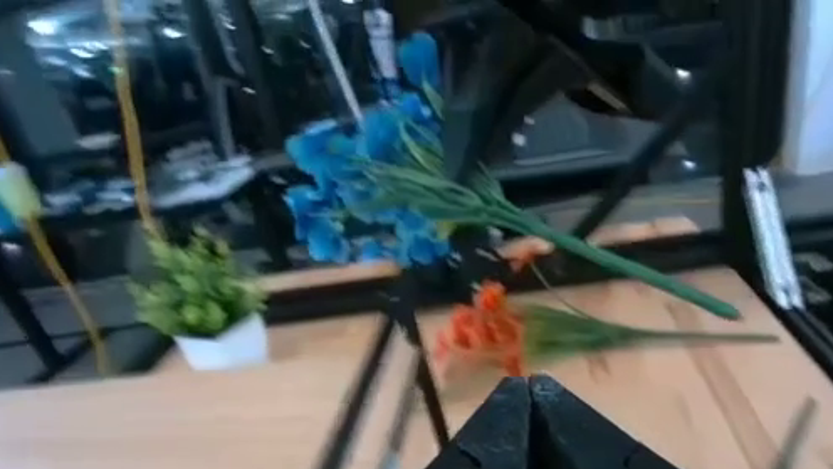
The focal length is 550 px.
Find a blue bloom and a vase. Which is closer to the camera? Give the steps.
Blue bloom: at (417, 49), depth ~ 26.7 cm
Vase: at (227, 352), depth ~ 58.3 cm
Depths: 26.7 < 58.3
Closer: blue bloom
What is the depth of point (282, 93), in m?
1.056
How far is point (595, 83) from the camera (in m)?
0.260
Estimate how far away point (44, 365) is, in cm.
273.4
